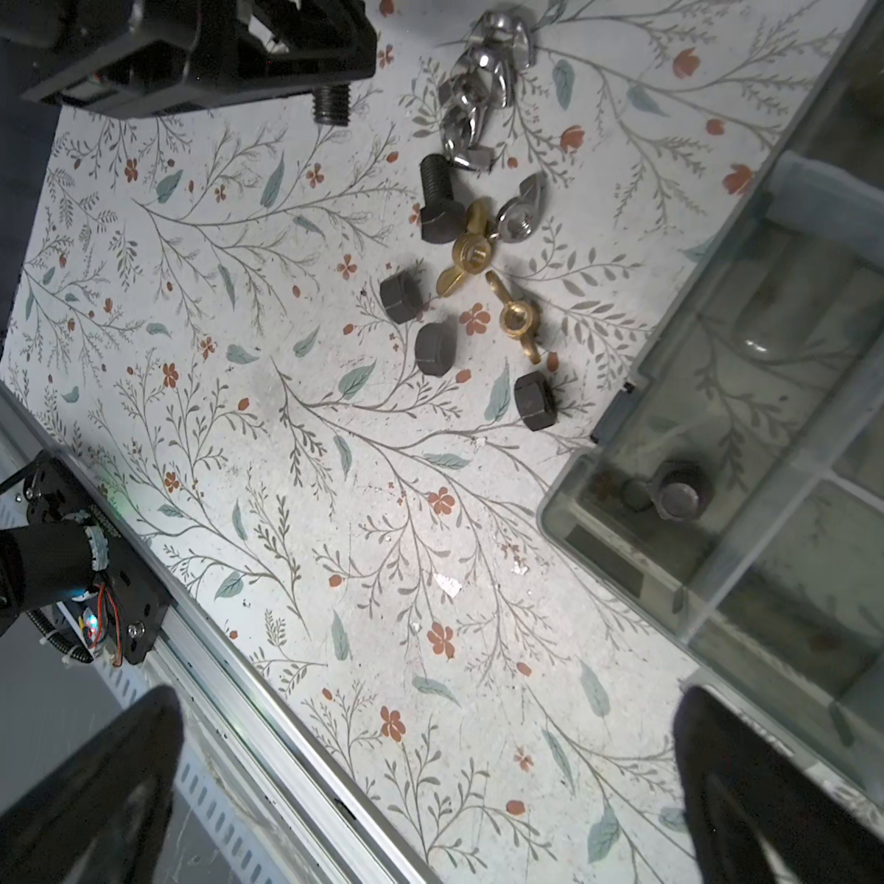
If air were blown at the black bolt at pixel column 678, row 494 from the photo's middle outward, which way would the black bolt at pixel column 678, row 494 be pushed, left or right?
Answer:
Right.
If the black bolt at pixel column 678, row 494 rolls and bumps the black screw at pixel column 437, row 200, does the black screw at pixel column 437, row 200 get pushed right or left as the camera sees it?
Answer:
Left.
